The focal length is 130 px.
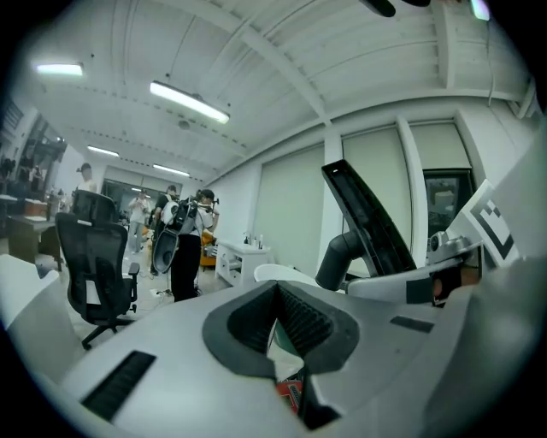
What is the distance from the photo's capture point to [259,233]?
256.1 cm

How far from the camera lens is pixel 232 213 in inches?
124.25

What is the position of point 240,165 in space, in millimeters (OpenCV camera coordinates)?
(-967, -1414, 3356)

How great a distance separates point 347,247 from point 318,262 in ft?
4.987

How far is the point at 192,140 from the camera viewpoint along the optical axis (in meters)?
2.508

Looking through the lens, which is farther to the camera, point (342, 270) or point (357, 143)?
point (357, 143)

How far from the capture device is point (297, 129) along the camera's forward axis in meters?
1.860

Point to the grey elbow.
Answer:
(340, 255)

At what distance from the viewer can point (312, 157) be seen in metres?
1.996

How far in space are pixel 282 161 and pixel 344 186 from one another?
255.6 cm

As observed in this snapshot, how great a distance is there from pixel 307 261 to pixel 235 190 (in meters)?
2.514

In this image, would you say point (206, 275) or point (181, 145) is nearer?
point (206, 275)

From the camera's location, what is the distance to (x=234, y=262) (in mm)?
1761

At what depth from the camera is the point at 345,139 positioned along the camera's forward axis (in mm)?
1599

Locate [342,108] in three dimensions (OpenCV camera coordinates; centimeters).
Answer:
(87.4, -142.6, 128.2)

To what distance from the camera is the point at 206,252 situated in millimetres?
2505

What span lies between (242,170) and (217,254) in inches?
85.05

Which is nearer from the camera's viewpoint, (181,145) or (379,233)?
(379,233)
